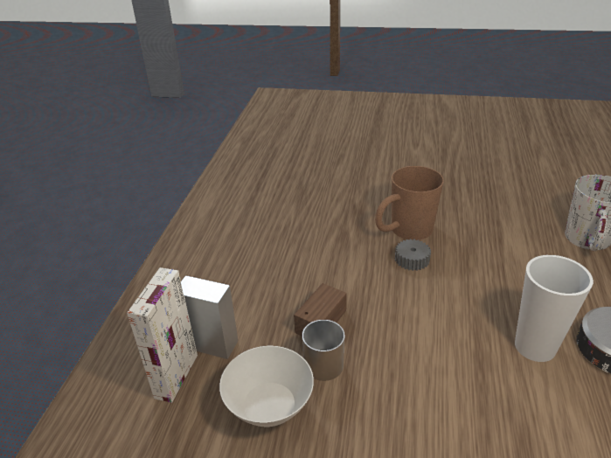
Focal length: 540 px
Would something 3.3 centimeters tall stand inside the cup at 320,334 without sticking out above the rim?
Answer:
yes
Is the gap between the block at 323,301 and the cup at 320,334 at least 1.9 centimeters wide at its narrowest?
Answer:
no
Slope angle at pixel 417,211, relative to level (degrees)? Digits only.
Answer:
86
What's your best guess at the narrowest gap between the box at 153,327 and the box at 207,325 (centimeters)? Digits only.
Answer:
0.6
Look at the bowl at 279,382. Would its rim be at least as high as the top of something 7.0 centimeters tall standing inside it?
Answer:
no
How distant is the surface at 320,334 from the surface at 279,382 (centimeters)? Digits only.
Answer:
7.4
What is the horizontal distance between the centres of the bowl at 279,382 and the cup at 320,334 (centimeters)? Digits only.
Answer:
8.3
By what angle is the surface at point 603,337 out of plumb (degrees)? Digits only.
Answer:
90
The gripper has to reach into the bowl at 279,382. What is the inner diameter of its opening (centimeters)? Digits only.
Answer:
9.6
